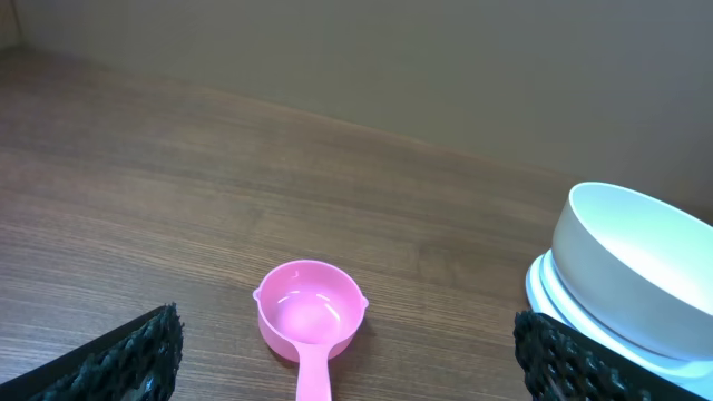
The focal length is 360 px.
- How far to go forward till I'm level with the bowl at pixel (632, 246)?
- 23.0 centimeters
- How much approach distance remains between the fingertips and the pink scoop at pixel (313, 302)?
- 14.5 centimeters
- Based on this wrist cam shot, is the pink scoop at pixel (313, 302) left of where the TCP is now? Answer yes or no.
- yes
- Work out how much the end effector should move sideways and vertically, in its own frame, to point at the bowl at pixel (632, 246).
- right: 27.4 centimeters, down: 12.5 centimeters
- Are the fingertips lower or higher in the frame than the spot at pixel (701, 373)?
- higher
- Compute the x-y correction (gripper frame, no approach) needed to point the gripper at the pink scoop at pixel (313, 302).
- left: 3.3 centimeters, down: 12.0 centimeters
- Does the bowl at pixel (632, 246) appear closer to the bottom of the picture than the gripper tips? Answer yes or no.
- no
